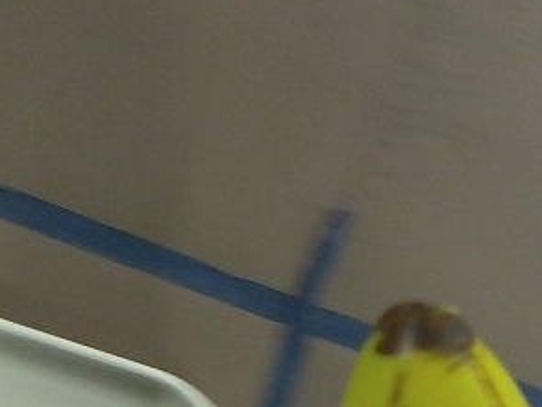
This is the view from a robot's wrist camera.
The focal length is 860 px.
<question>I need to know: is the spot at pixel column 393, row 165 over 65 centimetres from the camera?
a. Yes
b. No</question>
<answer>b</answer>
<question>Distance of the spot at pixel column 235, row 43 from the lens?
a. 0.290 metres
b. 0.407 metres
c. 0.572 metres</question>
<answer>a</answer>
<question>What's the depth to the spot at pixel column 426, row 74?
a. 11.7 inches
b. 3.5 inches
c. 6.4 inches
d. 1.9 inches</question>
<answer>a</answer>
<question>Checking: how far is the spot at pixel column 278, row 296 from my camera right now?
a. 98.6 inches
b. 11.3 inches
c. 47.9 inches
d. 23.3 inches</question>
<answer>b</answer>
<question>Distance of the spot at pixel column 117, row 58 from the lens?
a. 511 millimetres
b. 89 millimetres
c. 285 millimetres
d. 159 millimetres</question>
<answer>c</answer>
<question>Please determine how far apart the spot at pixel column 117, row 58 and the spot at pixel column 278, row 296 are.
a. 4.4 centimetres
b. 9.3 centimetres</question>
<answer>b</answer>
